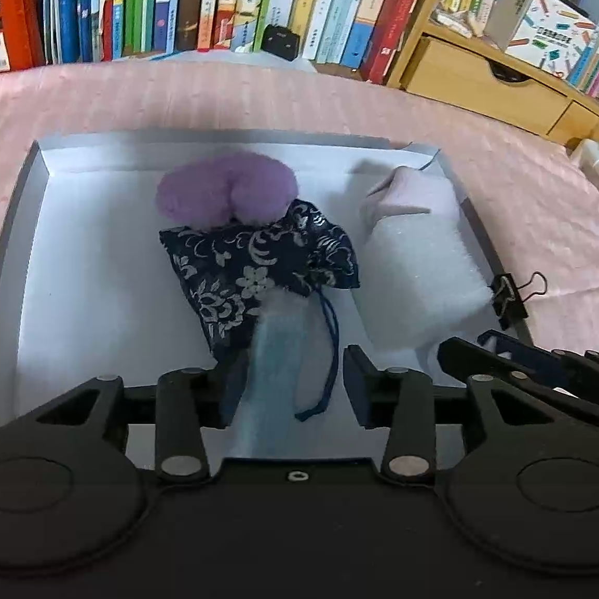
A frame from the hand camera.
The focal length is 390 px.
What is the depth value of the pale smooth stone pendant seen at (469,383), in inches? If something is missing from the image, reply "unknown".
unknown
Point to a white box, then give the depth in inches. If something is missing from the image, reply "unknown".
(1,264), 6.2 inches
